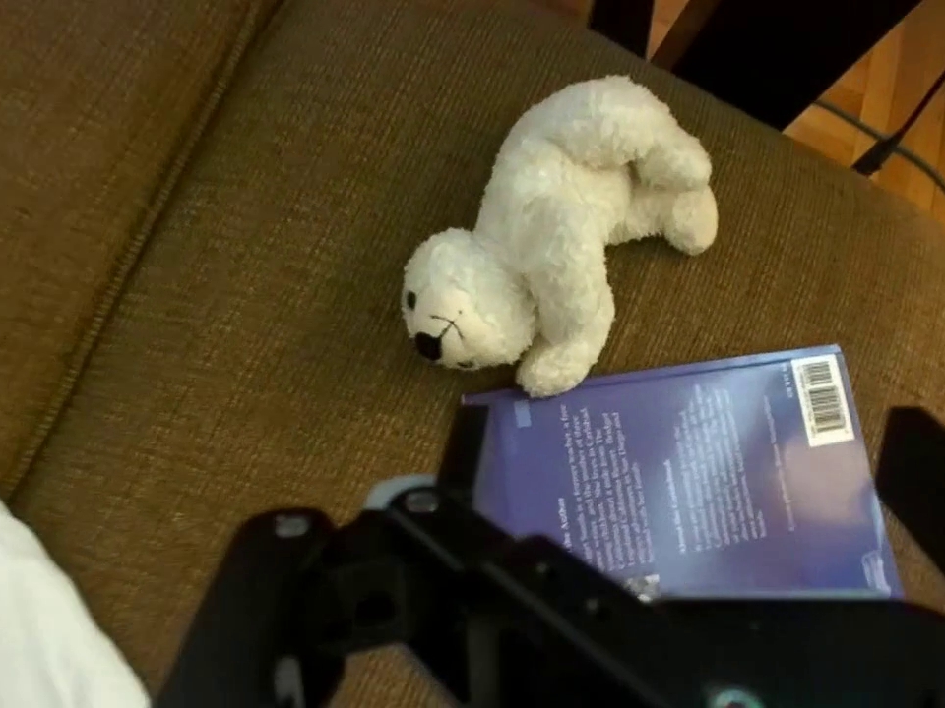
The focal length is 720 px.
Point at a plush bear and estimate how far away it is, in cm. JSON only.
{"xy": [546, 220], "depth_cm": 32.7}
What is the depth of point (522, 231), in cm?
33.4
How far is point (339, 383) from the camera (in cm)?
36.4
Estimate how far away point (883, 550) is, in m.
0.41
